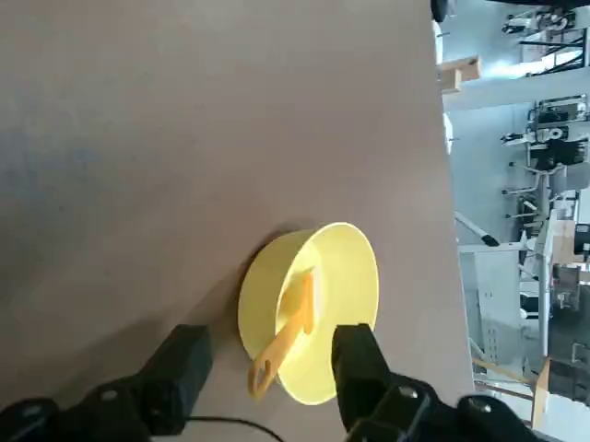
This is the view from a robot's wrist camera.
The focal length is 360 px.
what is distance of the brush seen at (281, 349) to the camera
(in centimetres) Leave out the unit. 18.9
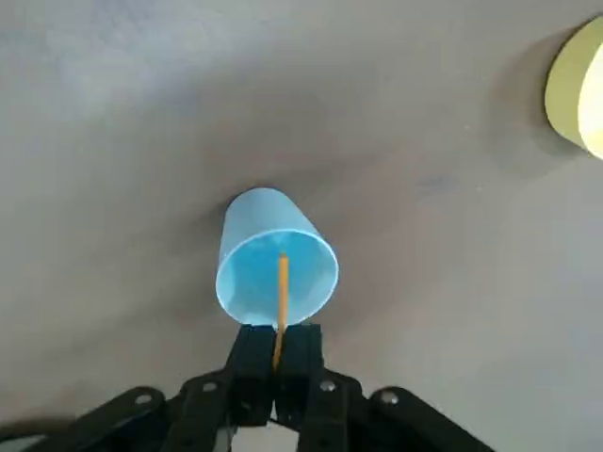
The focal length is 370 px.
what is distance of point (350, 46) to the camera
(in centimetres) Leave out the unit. 25.4
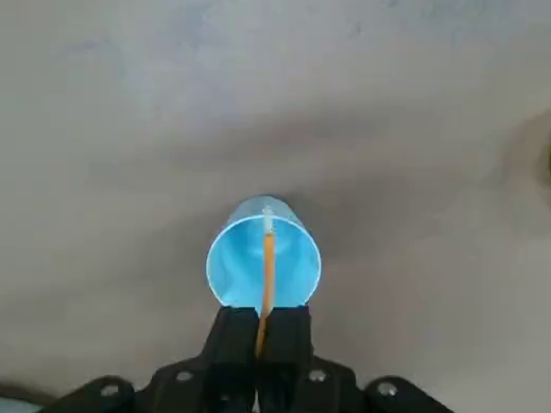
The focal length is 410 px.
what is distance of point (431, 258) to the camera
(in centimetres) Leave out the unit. 36.9
